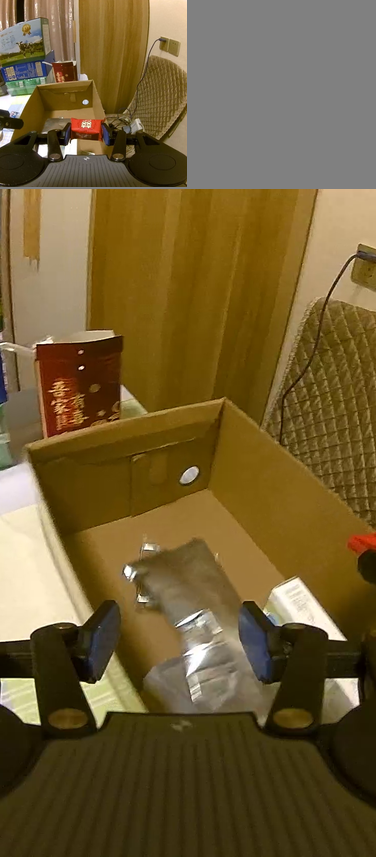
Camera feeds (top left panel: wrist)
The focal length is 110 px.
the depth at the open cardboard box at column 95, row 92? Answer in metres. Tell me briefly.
The open cardboard box at column 95, row 92 sits about 0.320 m away.
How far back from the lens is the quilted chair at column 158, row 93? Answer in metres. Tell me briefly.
The depth is 0.527 m.
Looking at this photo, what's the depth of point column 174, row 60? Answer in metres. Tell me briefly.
It's roughly 0.443 m from the lens.
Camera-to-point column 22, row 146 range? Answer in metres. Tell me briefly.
It's roughly 0.055 m from the lens.
